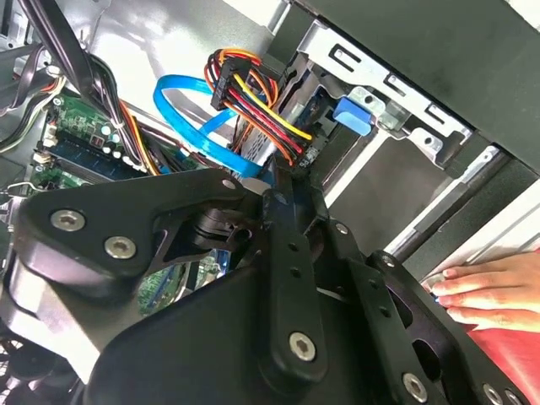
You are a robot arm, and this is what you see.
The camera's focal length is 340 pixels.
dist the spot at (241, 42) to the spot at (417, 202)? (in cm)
approx 19.4 cm
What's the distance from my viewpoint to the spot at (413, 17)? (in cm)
Estimated at 11.2 cm.
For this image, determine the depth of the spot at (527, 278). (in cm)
Somewhere near 37.0 cm.
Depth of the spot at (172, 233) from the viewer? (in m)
The spot at (172, 233) sits about 0.097 m away.
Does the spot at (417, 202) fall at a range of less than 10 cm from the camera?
nope
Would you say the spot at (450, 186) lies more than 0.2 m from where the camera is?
nope
